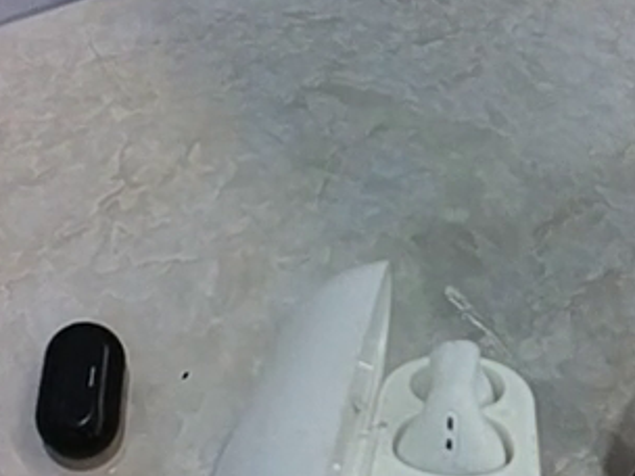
Of the point at (435, 7) and the point at (268, 464), is the latter farther from the camera? Write 1 for yes and 0 for no.
Answer: 0
Compute the norm of the vector from the point at (452, 278) to the point at (249, 63). Give it in cm. Reply in plain English.
Answer: The direct distance between the point at (452, 278) and the point at (249, 63) works out to 22 centimetres.
which is nearer, the point at (452, 278) or the point at (562, 143)
Reply in plain English.
Answer: For the point at (452, 278) versus the point at (562, 143), closer to the camera is the point at (452, 278).
how far is it the point at (504, 347) to the point at (435, 7)
Give it in cm. Reply in plain English.
Answer: Going straight from the point at (504, 347) to the point at (435, 7) covers 34 centimetres.
